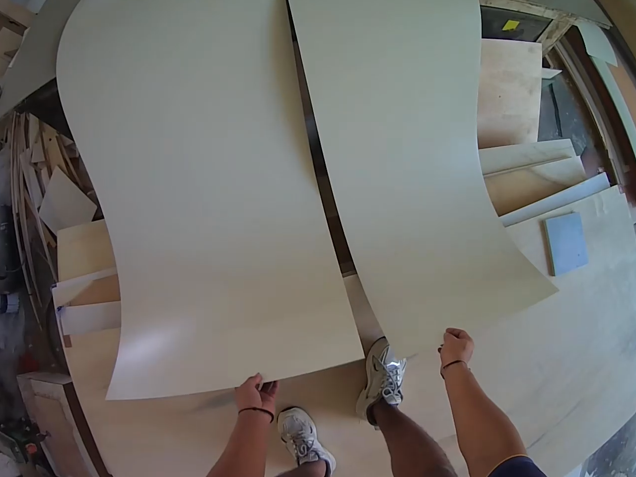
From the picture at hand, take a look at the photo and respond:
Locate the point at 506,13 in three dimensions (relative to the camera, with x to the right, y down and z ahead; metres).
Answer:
(0.712, -0.855, 0.762)

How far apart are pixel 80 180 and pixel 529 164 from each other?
2146 mm

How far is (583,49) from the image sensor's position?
3.938ft

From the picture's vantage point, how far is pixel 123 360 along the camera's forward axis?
687mm

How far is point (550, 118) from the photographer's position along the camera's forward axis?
1376 millimetres

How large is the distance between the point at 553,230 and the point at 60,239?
2.004 meters

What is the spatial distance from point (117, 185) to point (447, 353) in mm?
947

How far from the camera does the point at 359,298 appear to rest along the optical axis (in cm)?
77.6

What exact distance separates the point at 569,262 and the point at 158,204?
1327mm

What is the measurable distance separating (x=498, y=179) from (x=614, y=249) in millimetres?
645

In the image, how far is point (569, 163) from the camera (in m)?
1.004

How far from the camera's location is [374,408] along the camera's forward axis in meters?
0.701

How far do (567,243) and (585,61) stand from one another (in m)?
1.607

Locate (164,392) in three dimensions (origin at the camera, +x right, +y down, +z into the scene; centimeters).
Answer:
(-37.8, 37.8, 61.4)

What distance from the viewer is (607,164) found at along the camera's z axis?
1273mm

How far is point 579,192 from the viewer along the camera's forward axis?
874 mm

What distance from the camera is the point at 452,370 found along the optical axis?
0.495 m

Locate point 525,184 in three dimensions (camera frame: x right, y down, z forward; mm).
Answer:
(791, -199, 964)
